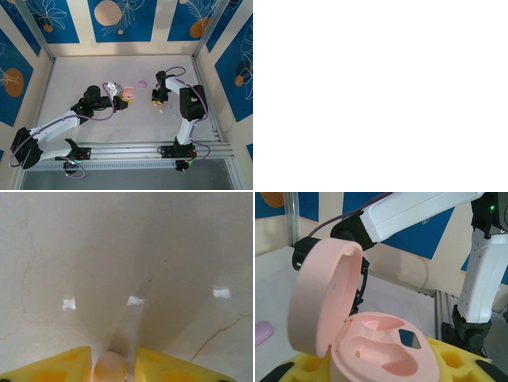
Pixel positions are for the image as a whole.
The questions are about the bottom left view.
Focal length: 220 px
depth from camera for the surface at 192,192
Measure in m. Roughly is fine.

Depth: 0.06 meters.

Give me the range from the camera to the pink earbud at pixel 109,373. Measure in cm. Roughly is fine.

9 centimeters from the camera.

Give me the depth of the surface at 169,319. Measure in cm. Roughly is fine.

Looks like 9 centimeters.

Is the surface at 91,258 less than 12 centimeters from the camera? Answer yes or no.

Yes.

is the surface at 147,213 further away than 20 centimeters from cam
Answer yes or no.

No.

